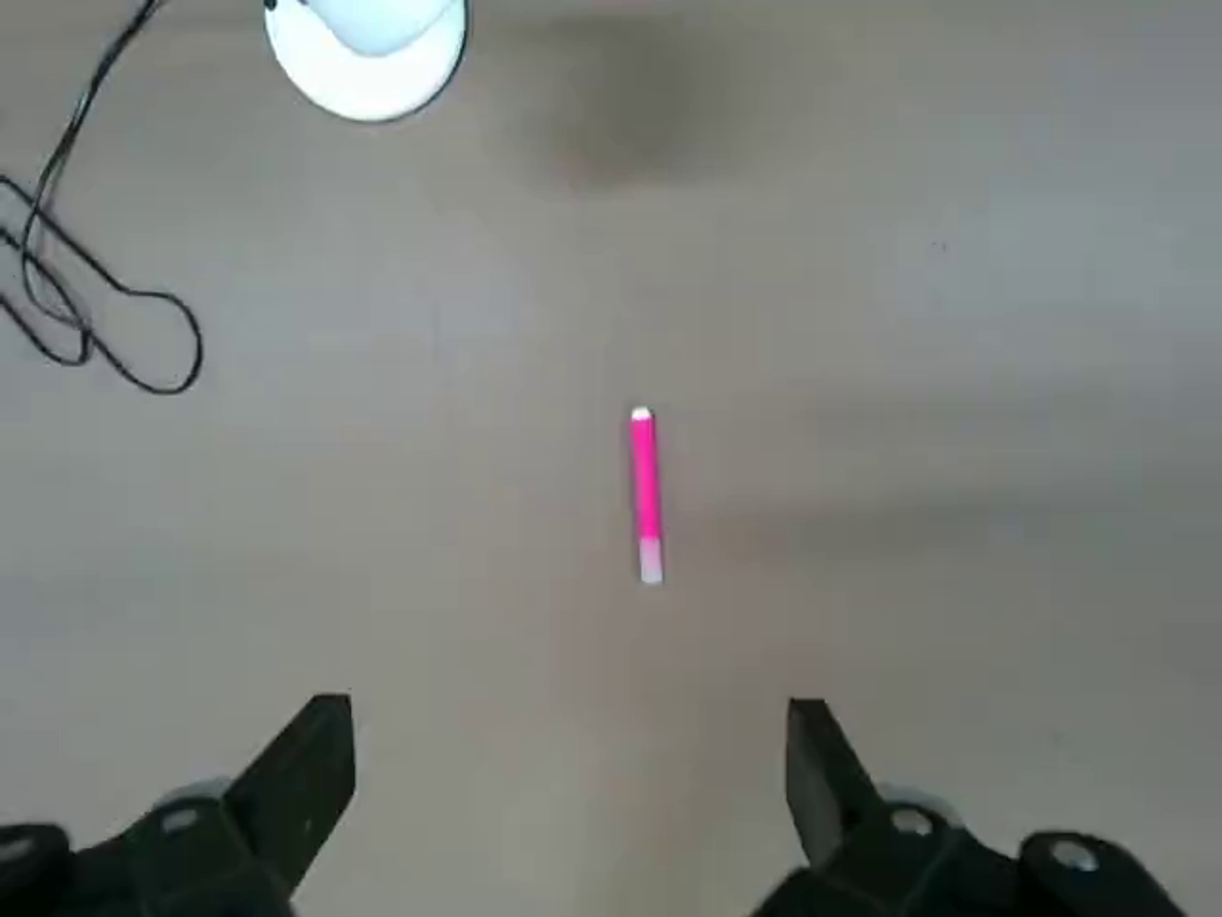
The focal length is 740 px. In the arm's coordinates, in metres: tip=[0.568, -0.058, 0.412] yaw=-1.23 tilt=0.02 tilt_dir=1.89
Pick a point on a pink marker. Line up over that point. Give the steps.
Pink marker: pixel (642, 434)
Spot straight below the gripper: (621, 467)
Offset right in the image ≈ 0.017 m
Offset up in the image ≈ 0.026 m
Image right, in the arm's axes = (cos(yaw), sin(yaw)) = (cos(-1.23), sin(-1.23)) = (0.334, -0.942)
Image up, in the arm's axes = (-sin(yaw), cos(yaw)) = (0.942, 0.334)
Move = offset right × image right + offset up × image up = 0.017 × (0.334, -0.942) + 0.026 × (0.942, 0.334) = (0.030, -0.007) m
New position = tip + move = (0.568, -0.058) + (0.030, -0.007) = (0.598, -0.065) m
Length of the move = √(0.030² + (-0.007)²) = 0.031 m
Lined up to begin with (within 0.02 m)? 0.031 ≥ 0.02, so no
